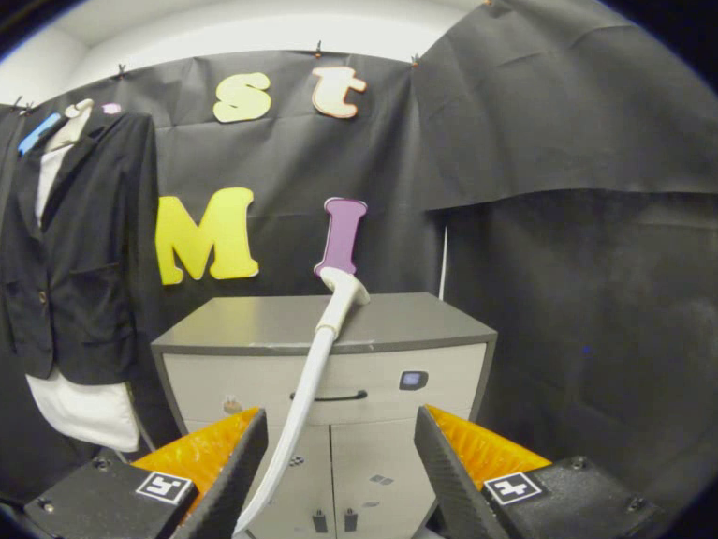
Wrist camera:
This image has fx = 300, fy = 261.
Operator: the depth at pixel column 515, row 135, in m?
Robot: Roughly 0.475 m.
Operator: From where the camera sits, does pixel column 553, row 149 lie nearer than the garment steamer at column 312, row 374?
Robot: No
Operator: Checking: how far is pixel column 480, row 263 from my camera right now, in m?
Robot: Around 0.746 m.
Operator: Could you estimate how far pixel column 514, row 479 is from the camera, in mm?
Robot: It's about 64 mm away.
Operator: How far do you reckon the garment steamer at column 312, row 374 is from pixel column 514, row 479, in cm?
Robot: It's about 29.8 cm.
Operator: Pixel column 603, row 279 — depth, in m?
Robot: Approximately 0.379 m.
